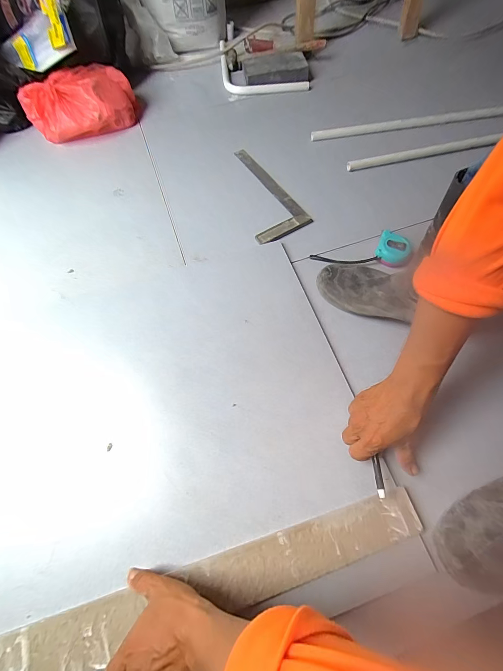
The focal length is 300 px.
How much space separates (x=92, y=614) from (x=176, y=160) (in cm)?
93.9

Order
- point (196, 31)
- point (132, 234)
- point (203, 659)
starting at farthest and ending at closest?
point (196, 31) → point (132, 234) → point (203, 659)

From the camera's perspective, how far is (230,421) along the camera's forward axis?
18.75 inches

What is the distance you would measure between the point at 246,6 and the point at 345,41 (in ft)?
1.382

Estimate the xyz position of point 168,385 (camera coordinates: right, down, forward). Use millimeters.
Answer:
(-141, 85, 502)

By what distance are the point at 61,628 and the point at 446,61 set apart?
5.680 feet

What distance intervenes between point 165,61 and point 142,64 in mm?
75

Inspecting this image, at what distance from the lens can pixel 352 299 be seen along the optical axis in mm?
531

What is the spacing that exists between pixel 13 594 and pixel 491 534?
2.080 feet

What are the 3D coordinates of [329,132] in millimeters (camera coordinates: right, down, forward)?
(204, -531, 773)

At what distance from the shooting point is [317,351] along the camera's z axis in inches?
20.67

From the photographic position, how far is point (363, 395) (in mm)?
426

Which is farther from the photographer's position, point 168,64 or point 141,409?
point 168,64

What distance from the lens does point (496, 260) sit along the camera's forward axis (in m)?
0.264

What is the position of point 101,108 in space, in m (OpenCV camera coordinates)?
(-0.395, -0.597, 0.776)

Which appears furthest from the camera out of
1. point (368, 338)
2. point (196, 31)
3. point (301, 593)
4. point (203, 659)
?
point (196, 31)

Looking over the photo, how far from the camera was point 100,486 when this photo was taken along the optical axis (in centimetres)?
44.3

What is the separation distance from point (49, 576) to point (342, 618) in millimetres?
394

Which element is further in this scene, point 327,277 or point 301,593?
point 327,277

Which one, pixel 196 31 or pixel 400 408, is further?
pixel 196 31

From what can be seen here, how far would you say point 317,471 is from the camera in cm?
44.8

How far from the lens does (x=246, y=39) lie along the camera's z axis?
0.947m

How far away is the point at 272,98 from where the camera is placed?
88.1 centimetres
